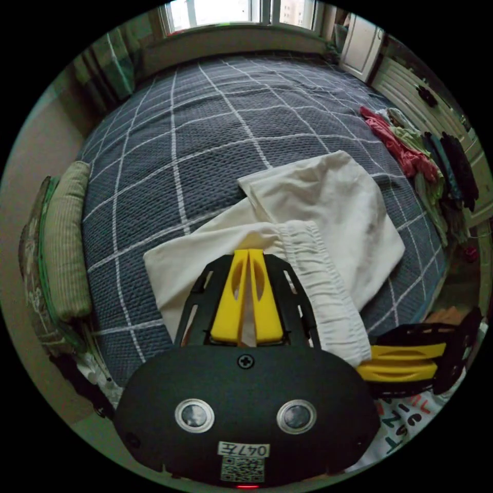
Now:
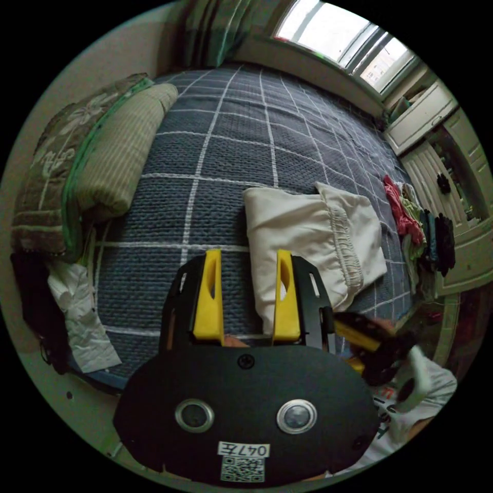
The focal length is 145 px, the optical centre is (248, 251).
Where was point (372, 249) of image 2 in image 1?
[371, 234]
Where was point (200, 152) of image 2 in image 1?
[113, 223]
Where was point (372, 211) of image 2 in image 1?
[355, 168]
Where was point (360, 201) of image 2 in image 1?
[329, 164]
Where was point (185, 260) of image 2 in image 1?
[135, 340]
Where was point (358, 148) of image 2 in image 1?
[313, 90]
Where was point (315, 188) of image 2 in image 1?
[240, 187]
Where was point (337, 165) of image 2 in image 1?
[280, 126]
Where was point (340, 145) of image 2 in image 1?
[282, 97]
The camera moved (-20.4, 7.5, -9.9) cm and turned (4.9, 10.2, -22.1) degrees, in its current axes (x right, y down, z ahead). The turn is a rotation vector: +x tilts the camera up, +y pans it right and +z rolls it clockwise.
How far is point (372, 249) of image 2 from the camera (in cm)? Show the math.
Same point in image 1: (371, 234)
Lens distortion: too large to triangulate
Estimated depth ~ 35.6 cm
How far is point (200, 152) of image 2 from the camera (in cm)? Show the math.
Same point in image 1: (113, 223)
Lens distortion: too large to triangulate
Estimated depth ~ 30.8 cm
